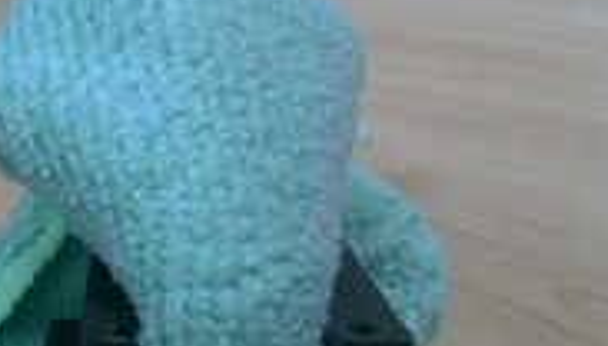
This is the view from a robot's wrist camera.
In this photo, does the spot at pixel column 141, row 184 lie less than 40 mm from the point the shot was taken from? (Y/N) N
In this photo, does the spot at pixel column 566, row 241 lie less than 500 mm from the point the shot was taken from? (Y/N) Y
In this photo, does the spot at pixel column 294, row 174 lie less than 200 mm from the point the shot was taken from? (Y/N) Y
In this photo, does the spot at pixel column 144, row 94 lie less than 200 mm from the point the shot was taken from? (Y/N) Y
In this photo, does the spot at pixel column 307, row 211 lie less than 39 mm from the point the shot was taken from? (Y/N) N
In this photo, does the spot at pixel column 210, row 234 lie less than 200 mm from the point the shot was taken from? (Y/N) Y
